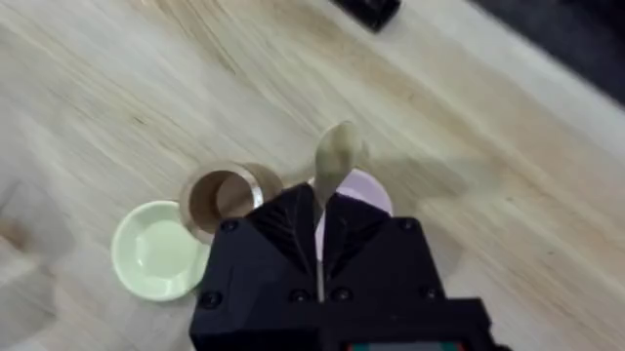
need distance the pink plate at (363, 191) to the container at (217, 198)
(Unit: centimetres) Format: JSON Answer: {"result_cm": 11.5}
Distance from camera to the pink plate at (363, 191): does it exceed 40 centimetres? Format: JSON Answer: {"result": false}
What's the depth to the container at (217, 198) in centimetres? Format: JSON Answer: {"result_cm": 27.3}
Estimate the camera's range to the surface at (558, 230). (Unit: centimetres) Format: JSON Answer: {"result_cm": 29.5}
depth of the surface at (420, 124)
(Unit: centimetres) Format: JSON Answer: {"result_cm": 30.3}
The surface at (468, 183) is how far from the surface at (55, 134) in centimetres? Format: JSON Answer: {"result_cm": 35.2}
